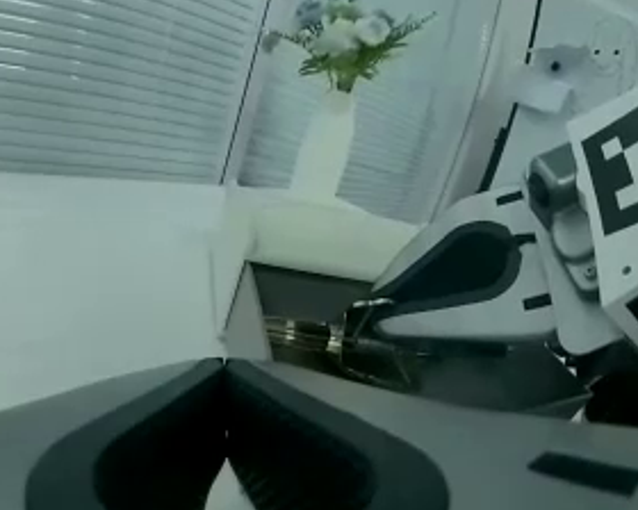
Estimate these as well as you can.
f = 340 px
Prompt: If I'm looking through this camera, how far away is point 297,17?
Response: Around 383 mm

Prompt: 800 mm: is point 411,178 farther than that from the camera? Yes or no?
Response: Yes

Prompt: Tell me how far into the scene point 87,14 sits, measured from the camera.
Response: Around 320 mm

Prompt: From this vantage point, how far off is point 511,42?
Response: Around 1207 mm

